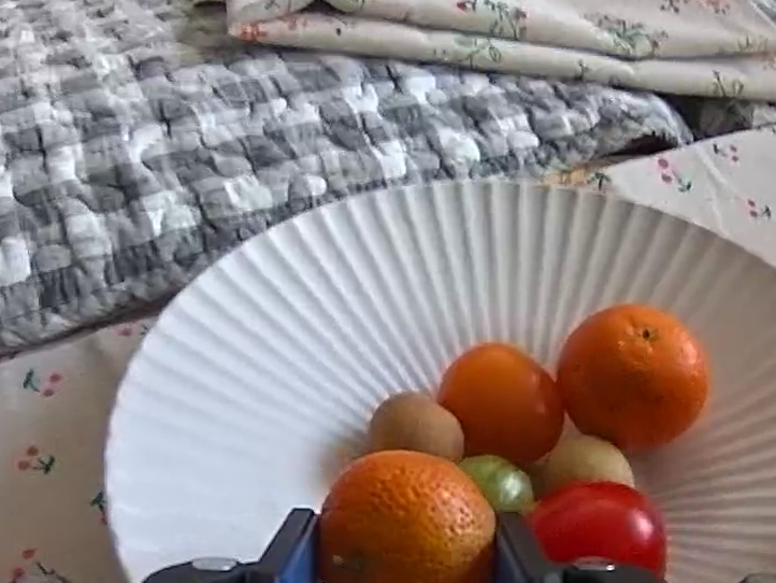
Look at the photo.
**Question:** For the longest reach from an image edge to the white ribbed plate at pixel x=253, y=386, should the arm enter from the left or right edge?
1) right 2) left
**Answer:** 1

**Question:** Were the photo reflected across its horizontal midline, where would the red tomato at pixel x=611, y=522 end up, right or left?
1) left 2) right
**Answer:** 2

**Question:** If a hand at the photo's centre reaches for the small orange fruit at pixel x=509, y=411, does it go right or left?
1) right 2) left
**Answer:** 1

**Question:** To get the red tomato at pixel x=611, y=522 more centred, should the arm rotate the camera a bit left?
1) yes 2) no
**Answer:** 2

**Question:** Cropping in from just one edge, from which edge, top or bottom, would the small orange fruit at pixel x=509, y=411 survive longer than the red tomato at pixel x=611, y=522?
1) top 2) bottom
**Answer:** 2

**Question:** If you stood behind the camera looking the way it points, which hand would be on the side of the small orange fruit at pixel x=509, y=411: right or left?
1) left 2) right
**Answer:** 2

